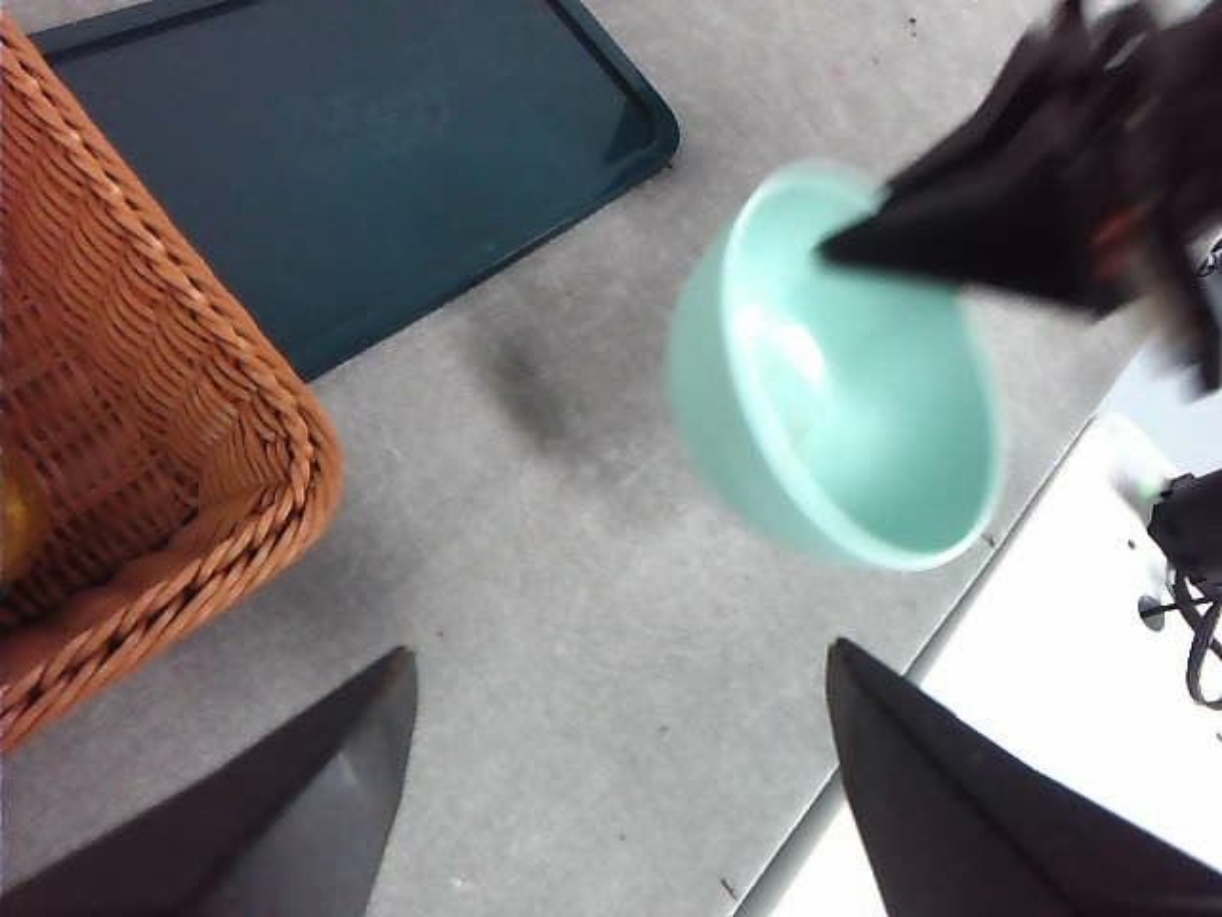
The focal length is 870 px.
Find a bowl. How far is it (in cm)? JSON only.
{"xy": [833, 392], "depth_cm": 33.4}
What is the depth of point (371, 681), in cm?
10.8
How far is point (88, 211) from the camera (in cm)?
26.2
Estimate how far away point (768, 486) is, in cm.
24.0
